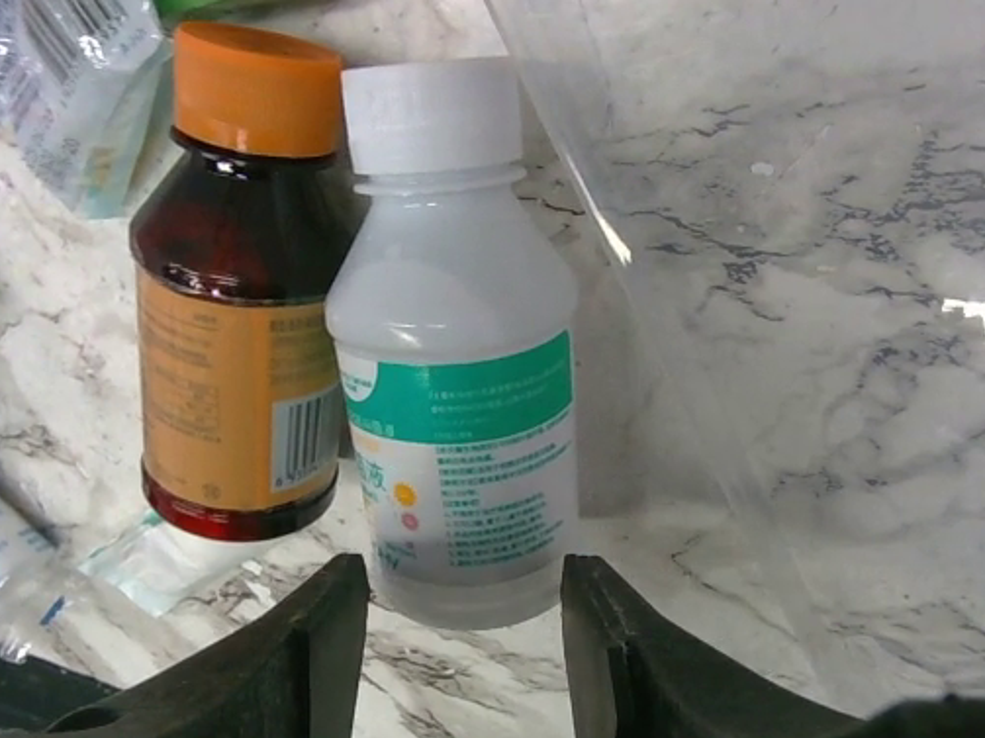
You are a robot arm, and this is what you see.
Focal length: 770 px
### To get to the white medicine bottle at pixel (453,298) in this view, which way must the brown bottle at pixel (241,243) slide, left or right?
[1] right [2] left
1

### In the robot's view, is the white medicine bottle at pixel (453,298) narrower than 3 inches?
[1] Yes [2] No
1

